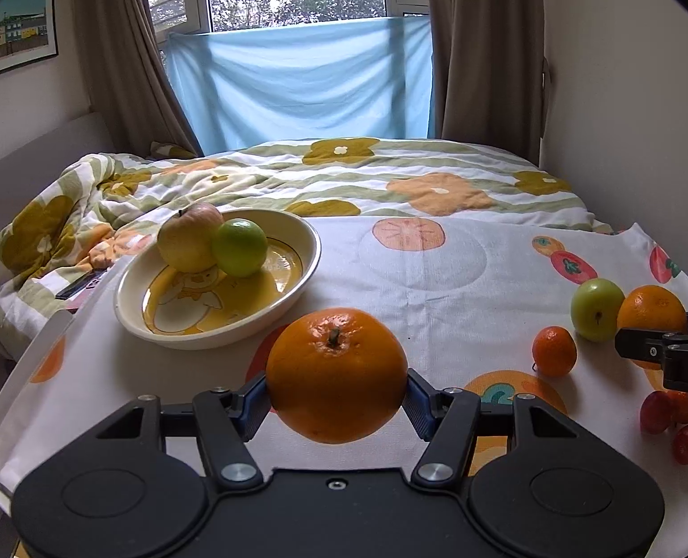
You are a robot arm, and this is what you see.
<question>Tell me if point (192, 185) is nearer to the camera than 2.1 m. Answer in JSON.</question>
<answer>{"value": true}</answer>
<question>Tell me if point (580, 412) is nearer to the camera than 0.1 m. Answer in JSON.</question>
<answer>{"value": false}</answer>
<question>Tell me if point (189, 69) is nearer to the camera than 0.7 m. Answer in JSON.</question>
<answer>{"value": false}</answer>
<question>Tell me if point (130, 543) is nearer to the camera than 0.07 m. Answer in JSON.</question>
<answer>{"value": true}</answer>
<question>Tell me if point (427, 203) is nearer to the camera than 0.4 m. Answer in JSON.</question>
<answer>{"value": false}</answer>
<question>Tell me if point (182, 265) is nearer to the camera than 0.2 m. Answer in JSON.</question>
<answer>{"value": false}</answer>
